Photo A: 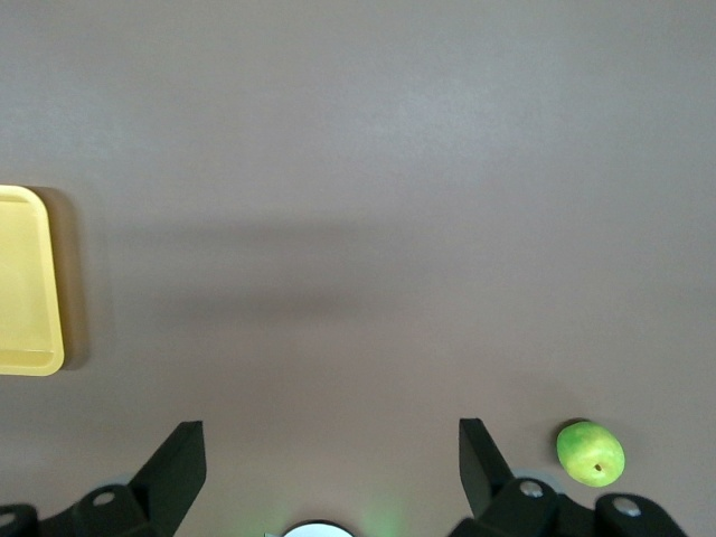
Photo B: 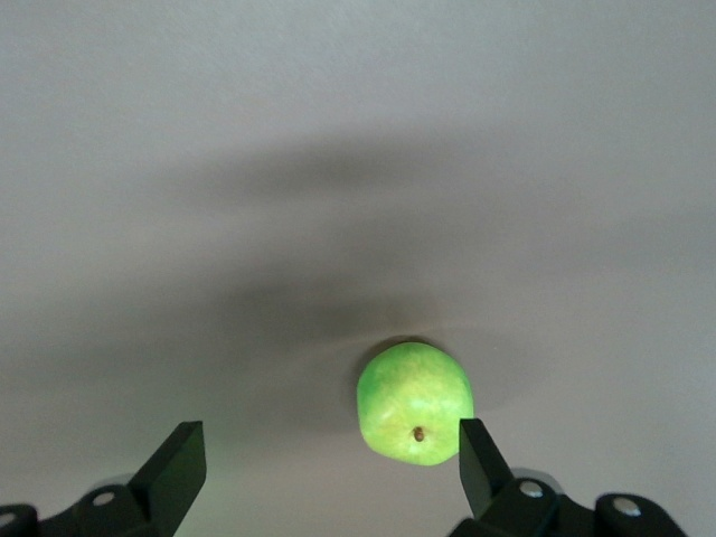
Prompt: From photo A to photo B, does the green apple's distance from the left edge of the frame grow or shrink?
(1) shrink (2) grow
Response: 1

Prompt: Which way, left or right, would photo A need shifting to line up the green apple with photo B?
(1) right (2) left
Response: 2

